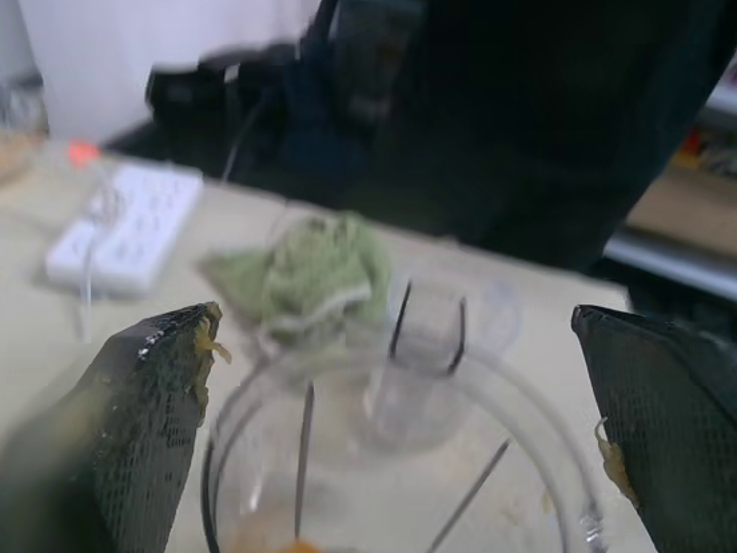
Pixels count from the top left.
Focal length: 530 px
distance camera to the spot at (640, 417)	0.080 metres
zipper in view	no
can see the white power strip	yes
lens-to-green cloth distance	0.446 metres
